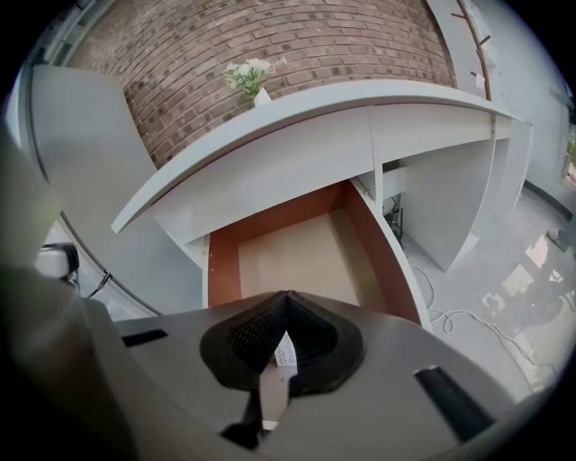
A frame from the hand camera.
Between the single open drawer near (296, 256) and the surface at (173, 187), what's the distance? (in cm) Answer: 25 centimeters
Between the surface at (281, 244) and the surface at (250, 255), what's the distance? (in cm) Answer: 8 centimeters
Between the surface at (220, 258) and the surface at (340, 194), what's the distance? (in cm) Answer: 28 centimeters
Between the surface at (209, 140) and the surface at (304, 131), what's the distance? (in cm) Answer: 10 centimeters
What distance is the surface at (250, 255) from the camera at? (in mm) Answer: 318 millimeters
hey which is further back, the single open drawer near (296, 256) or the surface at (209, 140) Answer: the single open drawer near (296, 256)
